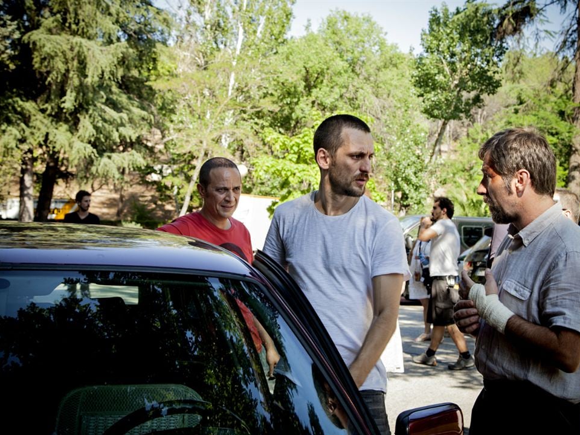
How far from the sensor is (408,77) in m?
46.3

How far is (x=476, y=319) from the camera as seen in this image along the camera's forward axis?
8.38 feet

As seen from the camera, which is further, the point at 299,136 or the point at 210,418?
the point at 299,136

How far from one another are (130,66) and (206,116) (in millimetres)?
4919

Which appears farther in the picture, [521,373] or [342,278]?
[342,278]

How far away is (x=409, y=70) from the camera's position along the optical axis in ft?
155

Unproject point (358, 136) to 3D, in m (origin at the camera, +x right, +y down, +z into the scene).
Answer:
(0.34, -0.40, 3.12)

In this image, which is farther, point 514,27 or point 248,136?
point 248,136

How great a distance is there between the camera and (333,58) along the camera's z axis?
37.5 meters

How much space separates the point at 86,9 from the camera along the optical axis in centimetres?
2745

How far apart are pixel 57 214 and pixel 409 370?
1196 inches

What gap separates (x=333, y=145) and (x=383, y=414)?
4.21ft

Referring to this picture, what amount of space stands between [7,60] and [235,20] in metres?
15.4

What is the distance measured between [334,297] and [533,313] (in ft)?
2.84

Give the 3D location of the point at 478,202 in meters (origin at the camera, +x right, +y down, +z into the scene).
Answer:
(9.15, -0.75, 30.94)

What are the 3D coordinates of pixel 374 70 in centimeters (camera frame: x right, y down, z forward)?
(561, -974, 4238)

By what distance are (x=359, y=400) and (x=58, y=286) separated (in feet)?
3.26

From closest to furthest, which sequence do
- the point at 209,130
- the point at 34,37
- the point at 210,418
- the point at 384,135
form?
the point at 210,418 → the point at 34,37 → the point at 209,130 → the point at 384,135

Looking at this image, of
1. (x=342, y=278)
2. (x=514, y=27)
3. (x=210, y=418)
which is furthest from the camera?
(x=514, y=27)

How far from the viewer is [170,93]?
3203 cm

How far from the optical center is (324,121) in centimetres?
323

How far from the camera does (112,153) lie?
3060cm

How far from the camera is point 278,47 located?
129 ft
